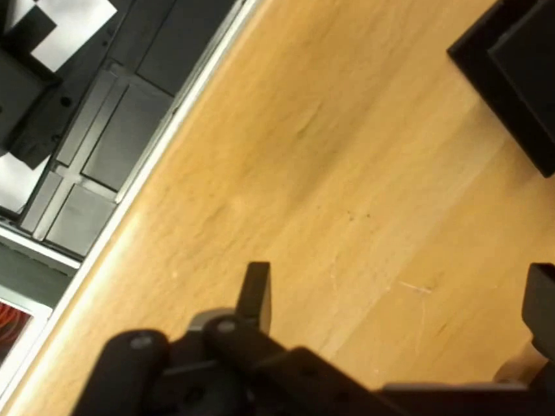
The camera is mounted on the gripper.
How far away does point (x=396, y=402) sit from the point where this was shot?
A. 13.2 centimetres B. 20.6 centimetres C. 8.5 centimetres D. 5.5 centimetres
C
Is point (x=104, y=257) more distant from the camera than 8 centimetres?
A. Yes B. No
A
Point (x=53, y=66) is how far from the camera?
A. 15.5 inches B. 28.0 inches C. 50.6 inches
A
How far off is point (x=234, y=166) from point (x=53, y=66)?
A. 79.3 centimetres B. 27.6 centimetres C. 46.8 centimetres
B
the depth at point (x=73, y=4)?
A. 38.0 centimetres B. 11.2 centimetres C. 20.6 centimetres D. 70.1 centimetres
A
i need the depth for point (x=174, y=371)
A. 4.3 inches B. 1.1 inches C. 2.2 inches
A
